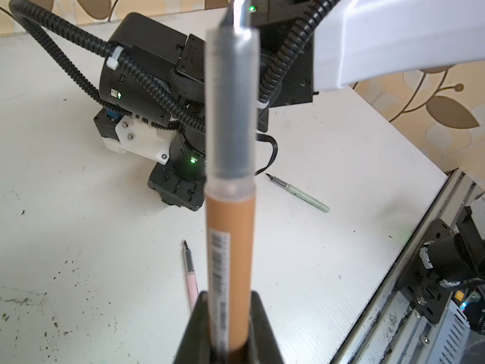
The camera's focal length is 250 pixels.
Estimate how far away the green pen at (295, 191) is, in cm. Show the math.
Physical size: about 12.2 cm
Endpoints: (266, 175), (328, 210)
Apparent size = sqrt((328 - 266)^2 + (210 - 175)^2) = 71 px
Depth = focal length * physical size / apparent size = 250 * 12.2 / 71 = 43.0 cm
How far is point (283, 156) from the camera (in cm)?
48.1
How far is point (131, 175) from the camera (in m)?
0.379
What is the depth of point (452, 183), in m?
0.575
